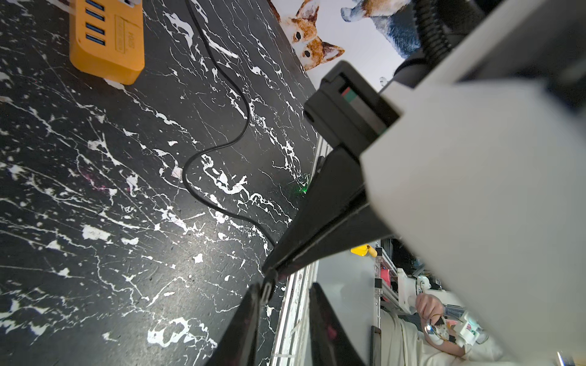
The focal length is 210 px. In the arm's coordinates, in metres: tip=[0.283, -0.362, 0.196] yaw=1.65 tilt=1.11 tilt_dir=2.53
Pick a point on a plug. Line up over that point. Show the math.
Plug: pixel (269, 289)
Going straight down, the gripper lands at: (140, 268)
Offset right in the picture ≈ 0.007 m
Offset up in the picture ≈ -0.001 m
Picture right, in the arm's axes = (cos(yaw), sin(yaw)) = (cos(1.65), sin(1.65)) = (-0.079, 0.997)
Picture up, in the arm's axes = (-sin(yaw), cos(yaw)) = (-0.997, -0.079)
Move = offset right * picture right + offset up * picture up = 0.007 * (-0.079, 0.997) + (-0.001) * (-0.997, -0.079) = (0.000, 0.007) m
New position = tip + move = (0.283, -0.362) + (0.000, 0.007) = (0.283, -0.355) m
Distance to move = sqrt(0.000^2 + 0.007^2) = 0.007 m
Already lined up (within 0.02 m)? 0.007 < 0.02, so yes
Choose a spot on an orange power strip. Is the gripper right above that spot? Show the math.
Orange power strip: pixel (107, 37)
Going straight down, the gripper lands at: (140, 268)
Offset right in the picture ≈ -0.070 m
Offset up in the picture ≈ 0.188 m
Picture right, in the arm's axes = (cos(yaw), sin(yaw)) = (cos(1.65), sin(1.65)) = (-0.079, 0.997)
Picture up, in the arm's axes = (-sin(yaw), cos(yaw)) = (-0.997, -0.079)
Move = offset right * picture right + offset up * picture up = -0.070 * (-0.079, 0.997) + 0.188 * (-0.997, -0.079) = (-0.182, -0.085) m
New position = tip + move = (0.283, -0.362) + (-0.182, -0.085) = (0.101, -0.447) m
Distance to move = sqrt((-0.182)^2 + (-0.085)^2) = 0.201 m
Lined up (within 0.02 m)? 0.201 >= 0.02, so no
